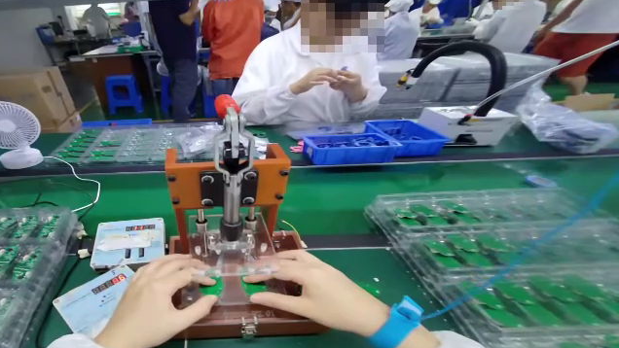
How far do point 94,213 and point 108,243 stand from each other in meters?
0.160

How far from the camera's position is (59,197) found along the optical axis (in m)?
0.555

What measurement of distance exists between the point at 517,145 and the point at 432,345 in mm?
978

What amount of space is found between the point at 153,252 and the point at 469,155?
0.935 metres

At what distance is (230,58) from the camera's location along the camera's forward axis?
95.50 inches

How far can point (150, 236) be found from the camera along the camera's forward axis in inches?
17.73

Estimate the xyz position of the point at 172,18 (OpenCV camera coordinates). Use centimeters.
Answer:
(-97.6, -152.2, 220.8)

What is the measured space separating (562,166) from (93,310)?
121.9 centimetres

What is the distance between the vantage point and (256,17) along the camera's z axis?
7.437ft

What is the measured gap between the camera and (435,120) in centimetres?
105.6

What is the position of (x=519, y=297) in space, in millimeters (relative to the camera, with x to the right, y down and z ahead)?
(249, 210, 478)

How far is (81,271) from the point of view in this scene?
0.390 m

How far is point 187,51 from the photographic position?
7.927 ft

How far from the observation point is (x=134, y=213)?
0.539m

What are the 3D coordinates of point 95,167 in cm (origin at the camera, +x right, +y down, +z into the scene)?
(-55.3, -3.4, 69.3)

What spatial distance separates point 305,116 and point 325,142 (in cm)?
29.1

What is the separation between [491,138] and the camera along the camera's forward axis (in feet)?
3.586
